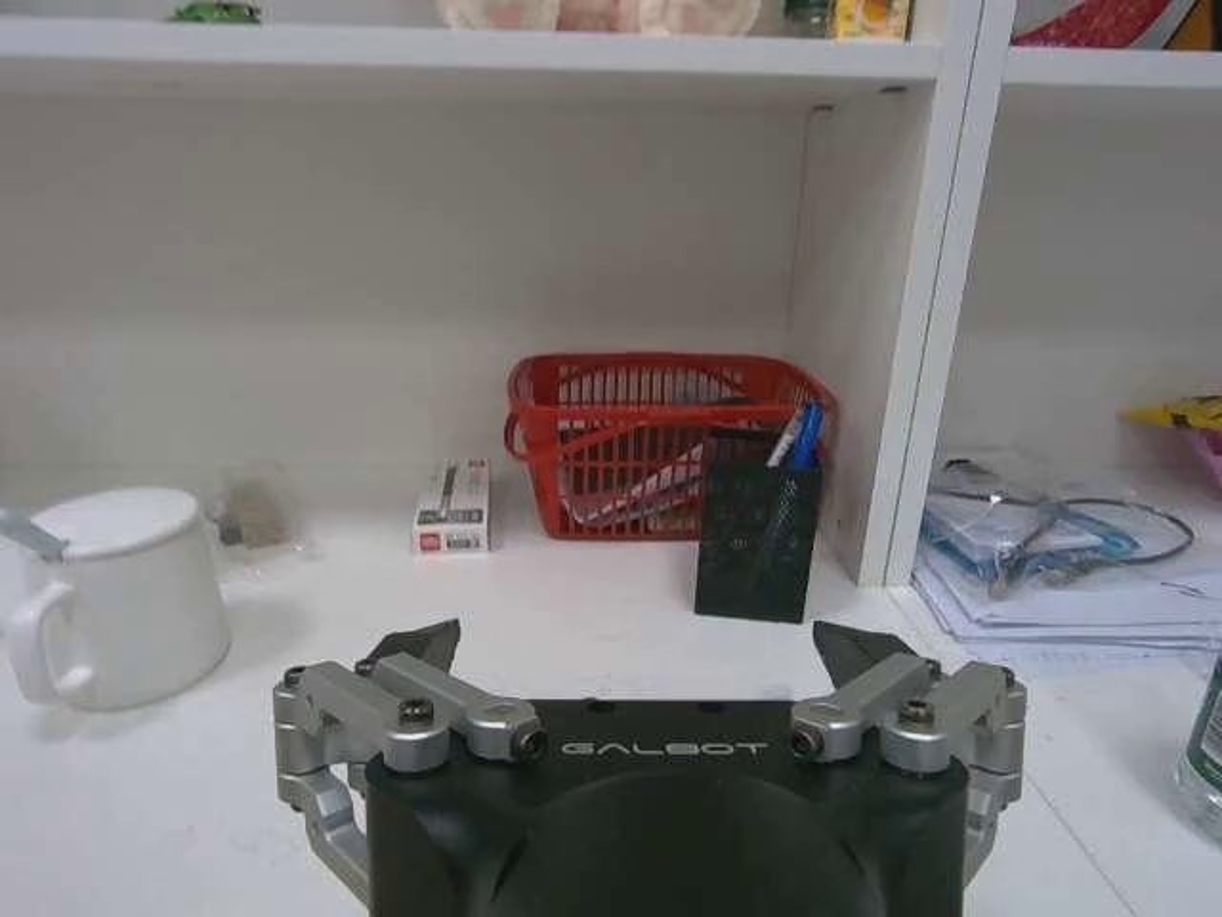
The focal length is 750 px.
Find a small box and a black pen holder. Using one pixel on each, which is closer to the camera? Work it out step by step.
Small box: at (453, 505), depth ≈ 59.8 cm
Black pen holder: at (758, 537), depth ≈ 46.9 cm
Compare the depths: 46.9 < 59.8
Closer to the camera: black pen holder
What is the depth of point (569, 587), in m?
0.53
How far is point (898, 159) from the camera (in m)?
0.47
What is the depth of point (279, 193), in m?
0.64
